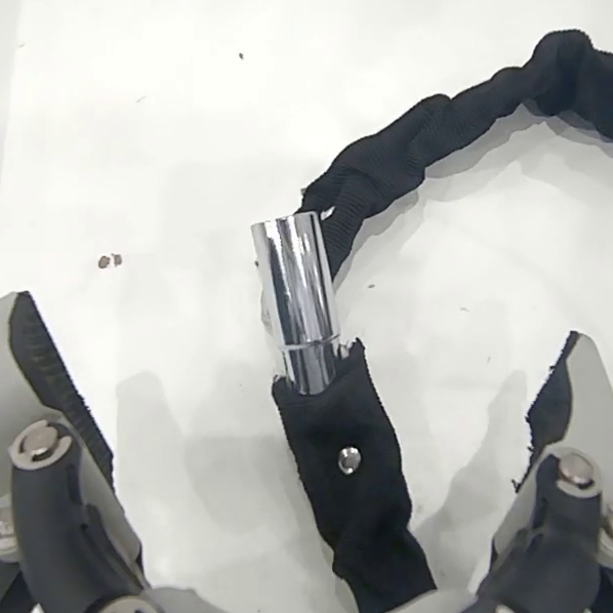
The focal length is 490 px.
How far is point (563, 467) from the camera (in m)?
0.084
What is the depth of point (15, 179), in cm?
19.9
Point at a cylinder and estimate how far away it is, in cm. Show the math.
Location: (292, 267)
Edge pixels: (285, 217), (314, 393)
Size in pixels = √((314 - 285)² + (393 - 217)²) = 178 px
Real size ≈ 4.7 cm
Depth = focal length · real size / size in pixels = 490 · 4.7 / 178 = 12.9 cm
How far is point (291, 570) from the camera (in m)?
0.137
